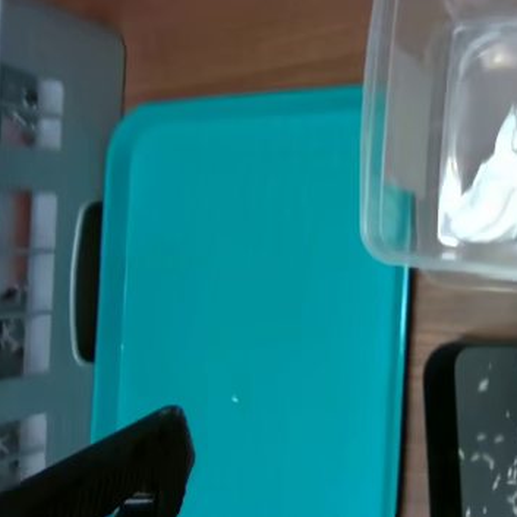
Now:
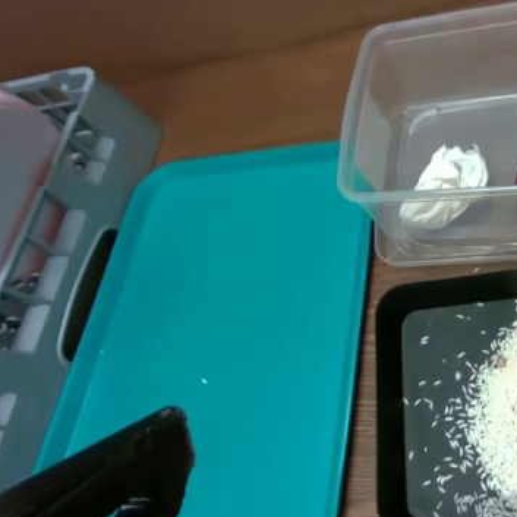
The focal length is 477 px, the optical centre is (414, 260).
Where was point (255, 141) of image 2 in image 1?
[245, 67]
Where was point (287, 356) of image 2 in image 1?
[322, 382]
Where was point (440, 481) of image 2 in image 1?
out of view
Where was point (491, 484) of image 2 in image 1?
out of view
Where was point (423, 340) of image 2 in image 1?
[482, 385]
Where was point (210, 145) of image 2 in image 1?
[188, 71]
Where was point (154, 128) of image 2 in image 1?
[111, 44]
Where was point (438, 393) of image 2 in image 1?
[500, 451]
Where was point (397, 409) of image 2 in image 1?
[452, 461]
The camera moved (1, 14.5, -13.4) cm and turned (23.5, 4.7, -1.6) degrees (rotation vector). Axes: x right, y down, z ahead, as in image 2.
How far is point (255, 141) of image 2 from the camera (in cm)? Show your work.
Match in image 1: (245, 67)
Lens distortion: small
Without the rotation = (245, 67) rotated by (-23.5, -4.7, 1.6) degrees = (217, 265)
Shift in y = 265 − 141 = 124 px
Pixels from centre = 265 − 260 = 5 px
Depth = (focal length × move down − pixels from centre × move ahead) / shift = (477 × 14.5 − 5 × (-13.4)) / 124 = (6916.5 − (-67)) / 124 = 6983.5 / 124 = 56.3 cm
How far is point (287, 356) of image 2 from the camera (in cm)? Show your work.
Match in image 1: (322, 382)
Lens distortion: small
Without the rotation = (322, 382) rotated by (-23.5, -4.7, 1.6) degrees = (246, 633)
Shift in y = 633 − 356 = 277 px
Pixels from centre = 633 − 260 = 373 px
Depth = (focal length × move down − pixels from centre × move ahead) / shift = (477 × 14.5 − 373 × (-13.4)) / 277 = (6916.5 − (-4998.2)) / 277 = 11914.7 / 277 = 43.0 cm
